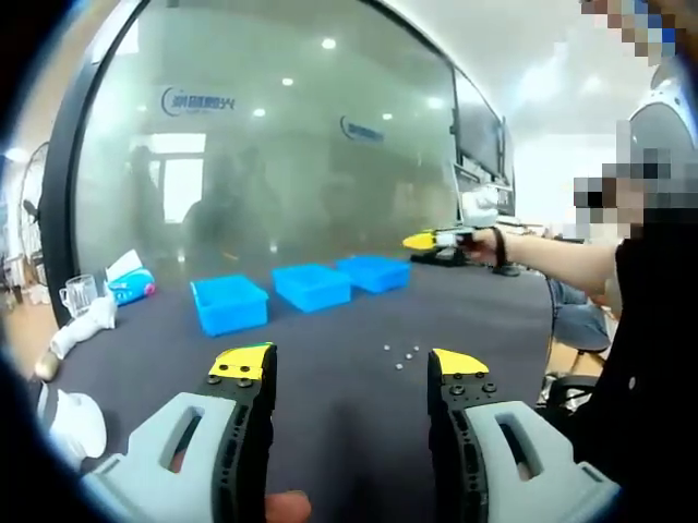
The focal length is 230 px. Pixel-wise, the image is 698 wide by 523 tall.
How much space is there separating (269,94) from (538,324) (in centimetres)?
92.1

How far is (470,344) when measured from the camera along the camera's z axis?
0.280m

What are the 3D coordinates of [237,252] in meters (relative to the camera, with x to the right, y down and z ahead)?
(-0.347, -0.002, 0.613)

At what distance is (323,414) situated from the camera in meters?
0.172

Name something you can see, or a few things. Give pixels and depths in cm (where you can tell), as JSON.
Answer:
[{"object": "frosted glass wall", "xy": [273, 142]}, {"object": "dark counter", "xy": [327, 414], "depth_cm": 17.3}]

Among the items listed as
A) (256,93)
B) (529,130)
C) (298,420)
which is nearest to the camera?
(298,420)

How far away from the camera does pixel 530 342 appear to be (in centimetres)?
25.5

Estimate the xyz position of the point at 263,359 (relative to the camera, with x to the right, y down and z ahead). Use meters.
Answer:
(-0.040, 0.046, 0.086)

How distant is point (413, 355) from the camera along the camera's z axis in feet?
0.889

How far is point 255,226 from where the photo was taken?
0.640 m

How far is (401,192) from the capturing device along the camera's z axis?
3.421ft

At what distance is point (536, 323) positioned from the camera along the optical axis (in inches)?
12.12

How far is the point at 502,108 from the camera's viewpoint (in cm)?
189.0

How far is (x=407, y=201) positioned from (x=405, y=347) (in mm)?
889

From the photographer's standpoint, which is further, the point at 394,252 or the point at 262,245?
the point at 394,252

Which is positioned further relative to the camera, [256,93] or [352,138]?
[352,138]

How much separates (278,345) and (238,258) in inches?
16.55

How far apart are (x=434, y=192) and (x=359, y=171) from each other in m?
0.562
